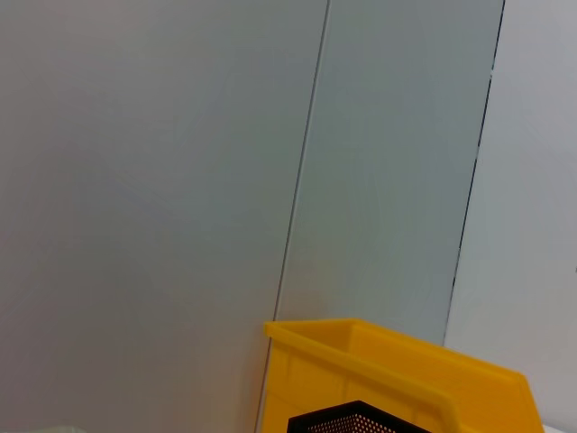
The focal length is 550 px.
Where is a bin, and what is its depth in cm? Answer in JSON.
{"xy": [398, 361], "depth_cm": 54.6}
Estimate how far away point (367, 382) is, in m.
0.424
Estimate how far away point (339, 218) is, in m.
0.589
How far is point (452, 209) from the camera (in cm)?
79.4
